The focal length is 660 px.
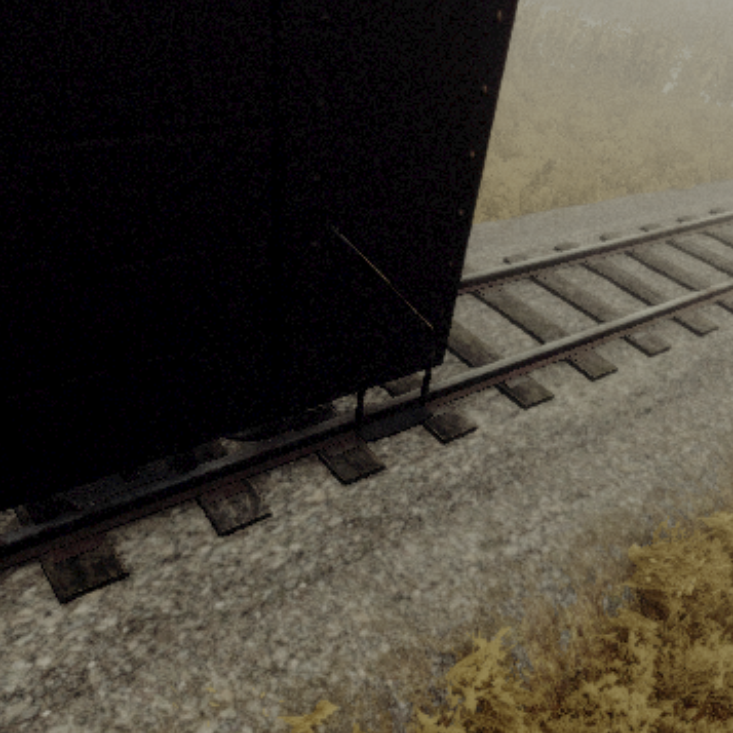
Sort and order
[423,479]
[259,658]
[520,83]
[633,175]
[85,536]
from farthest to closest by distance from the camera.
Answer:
[520,83] → [633,175] → [423,479] → [85,536] → [259,658]

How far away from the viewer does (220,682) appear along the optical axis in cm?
392

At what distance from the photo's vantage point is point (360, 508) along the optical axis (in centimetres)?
503

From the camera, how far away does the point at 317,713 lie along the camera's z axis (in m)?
3.80

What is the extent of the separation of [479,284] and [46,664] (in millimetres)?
5983

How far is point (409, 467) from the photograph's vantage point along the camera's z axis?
5428 mm

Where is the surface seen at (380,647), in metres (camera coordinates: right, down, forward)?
(0.10, 1.88, 4.20)

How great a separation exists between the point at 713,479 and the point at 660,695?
2298 millimetres

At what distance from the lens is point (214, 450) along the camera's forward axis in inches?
209

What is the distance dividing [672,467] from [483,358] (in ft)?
7.05

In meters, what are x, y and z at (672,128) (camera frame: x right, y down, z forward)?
(8.12, -6.20, 17.41)

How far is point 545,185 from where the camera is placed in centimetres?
1296

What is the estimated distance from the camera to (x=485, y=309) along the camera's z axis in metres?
7.78

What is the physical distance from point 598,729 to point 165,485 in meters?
3.39

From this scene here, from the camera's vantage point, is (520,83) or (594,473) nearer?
(594,473)

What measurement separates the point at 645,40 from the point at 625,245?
16446 mm

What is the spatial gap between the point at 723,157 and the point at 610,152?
158 inches

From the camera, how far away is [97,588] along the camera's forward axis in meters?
4.22

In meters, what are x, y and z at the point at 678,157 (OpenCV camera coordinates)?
(7.42, -4.89, 15.52)

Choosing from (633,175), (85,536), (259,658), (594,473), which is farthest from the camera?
(633,175)

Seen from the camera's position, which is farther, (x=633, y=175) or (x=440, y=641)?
(x=633, y=175)

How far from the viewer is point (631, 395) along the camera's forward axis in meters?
6.71

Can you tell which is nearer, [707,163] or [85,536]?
[85,536]
